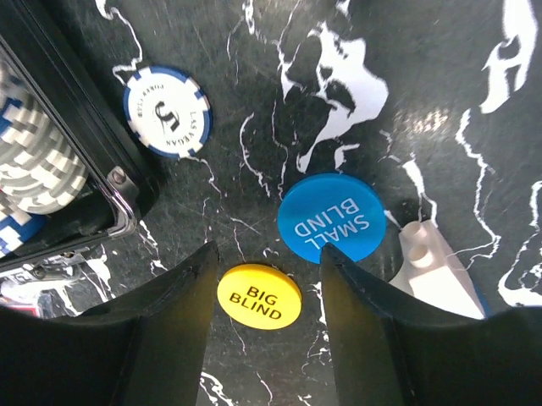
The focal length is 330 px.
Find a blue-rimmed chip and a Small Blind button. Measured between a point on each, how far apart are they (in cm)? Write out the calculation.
Blue-rimmed chip: at (167, 111), depth ≈ 14.2 cm
Small Blind button: at (332, 224), depth ≈ 15.4 cm
Offset in the image plane ≈ 8.8 cm
Depth offset = 15.4 - 14.2 = 1.2 cm
Straight-line distance = sqrt(offset in the image plane^2 + depth offset^2) = sqrt(8.8^2 + 1.2^2) = 8.9 cm
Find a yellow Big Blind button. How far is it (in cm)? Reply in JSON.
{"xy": [259, 295], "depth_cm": 19.2}
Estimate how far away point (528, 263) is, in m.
0.153
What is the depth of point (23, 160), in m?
0.125
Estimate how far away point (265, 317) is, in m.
0.201
